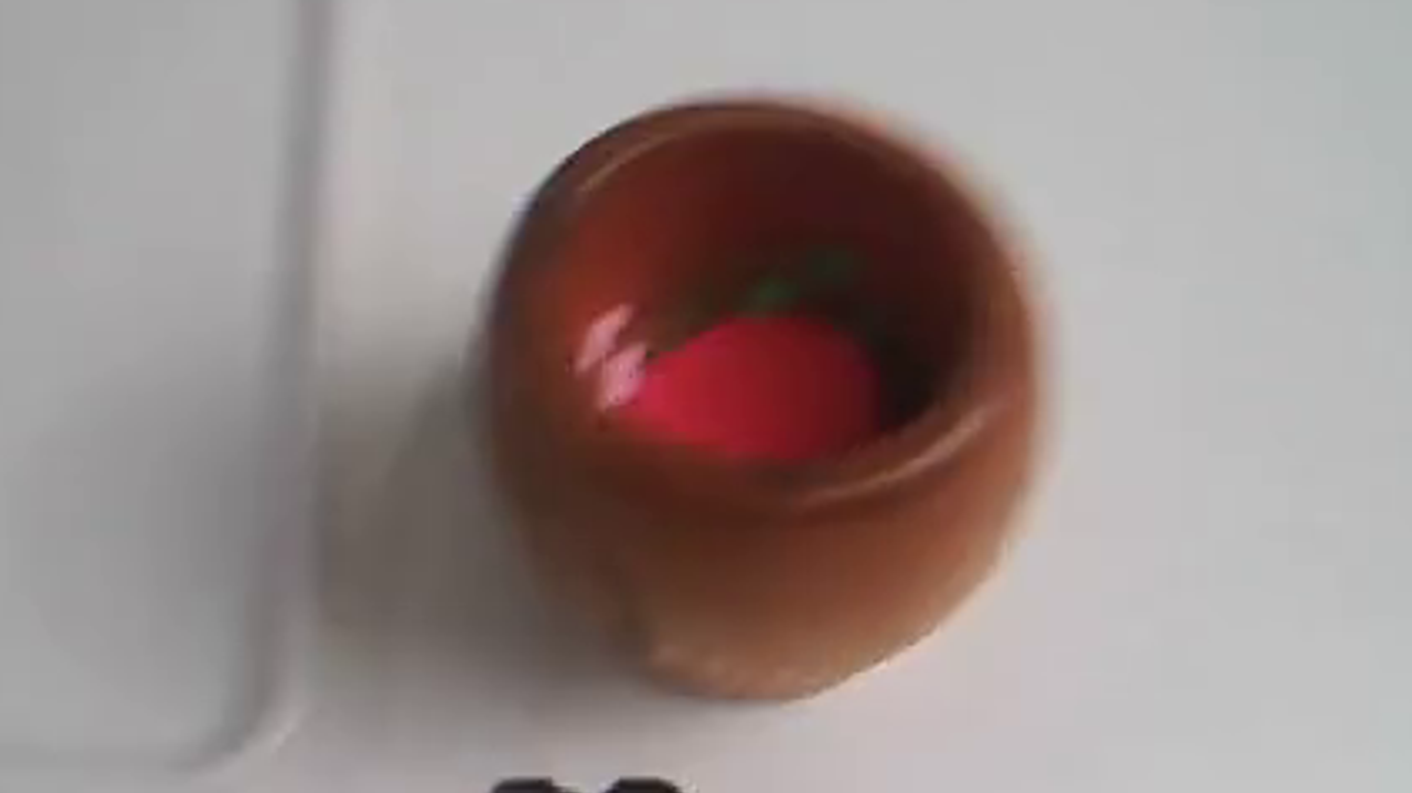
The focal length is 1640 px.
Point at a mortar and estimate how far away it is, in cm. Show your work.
Position in the image: (784, 543)
Endpoints: (483, 399), (1045, 399)
Size in the image = 1045 - 483 = 562 px
Physical size ≈ 9.7 cm
Distance from the camera = focal length × physical size / size in the image = 1640 × 9.7 / 562 = 28.3 cm
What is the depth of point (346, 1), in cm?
45.0
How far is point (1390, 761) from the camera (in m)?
0.355
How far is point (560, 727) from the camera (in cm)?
35.9
